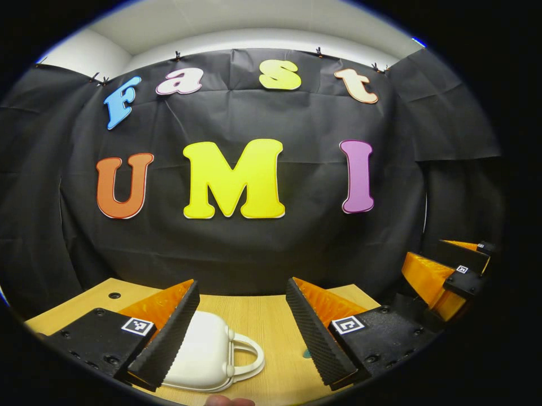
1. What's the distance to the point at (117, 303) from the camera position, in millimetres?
about 333 mm
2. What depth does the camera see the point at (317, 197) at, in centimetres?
about 59.3 cm
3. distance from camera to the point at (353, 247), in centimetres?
about 61.8 cm
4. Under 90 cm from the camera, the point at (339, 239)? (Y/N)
Y
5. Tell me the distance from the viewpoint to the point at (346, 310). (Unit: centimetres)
about 8.1 cm
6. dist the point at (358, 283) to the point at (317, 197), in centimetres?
about 46.1 cm
